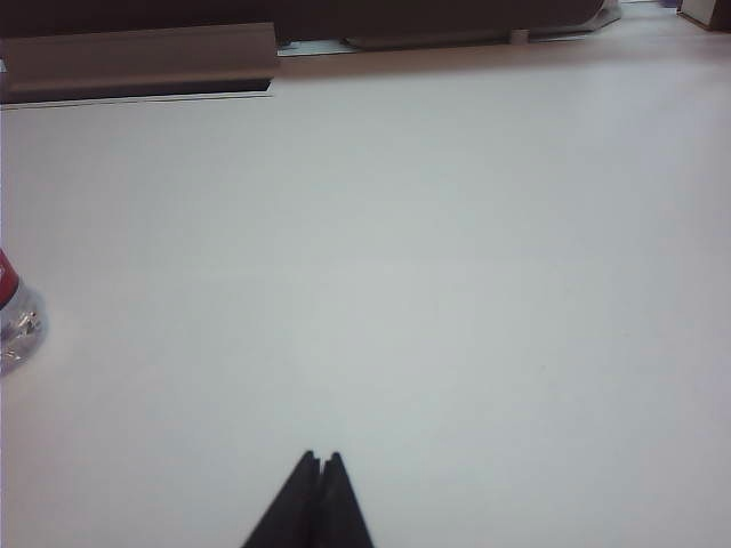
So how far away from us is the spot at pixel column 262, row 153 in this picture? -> I'd estimate 48 cm.
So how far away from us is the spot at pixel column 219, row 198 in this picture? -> I'd estimate 42 cm.
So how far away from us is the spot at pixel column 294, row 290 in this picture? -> I'd estimate 32 cm.
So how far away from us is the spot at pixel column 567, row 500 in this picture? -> I'd estimate 21 cm.
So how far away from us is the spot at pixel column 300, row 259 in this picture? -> I'd estimate 35 cm.
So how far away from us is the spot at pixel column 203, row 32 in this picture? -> I'd estimate 67 cm.
